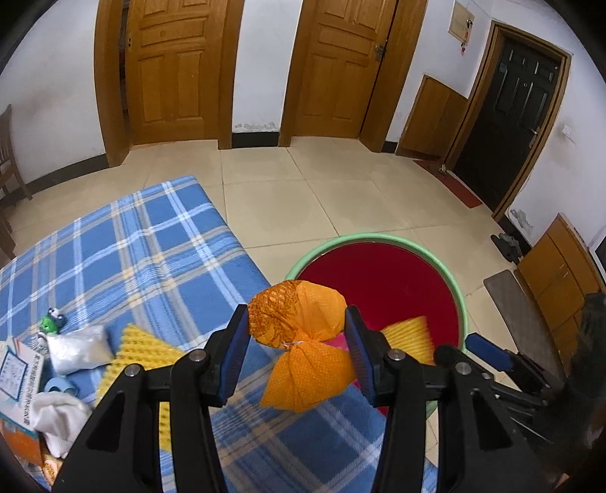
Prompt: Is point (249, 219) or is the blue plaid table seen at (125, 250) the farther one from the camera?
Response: point (249, 219)

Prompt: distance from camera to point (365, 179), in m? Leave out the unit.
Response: 1.547

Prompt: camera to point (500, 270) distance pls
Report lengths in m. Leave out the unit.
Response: 1.172

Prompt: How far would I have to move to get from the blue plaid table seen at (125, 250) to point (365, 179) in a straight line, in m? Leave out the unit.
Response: 1.575

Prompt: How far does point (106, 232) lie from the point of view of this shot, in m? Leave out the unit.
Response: 0.216

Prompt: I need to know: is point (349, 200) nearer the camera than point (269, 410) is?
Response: No.

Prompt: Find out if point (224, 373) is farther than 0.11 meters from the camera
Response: No.

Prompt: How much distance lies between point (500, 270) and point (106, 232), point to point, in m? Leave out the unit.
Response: 1.903

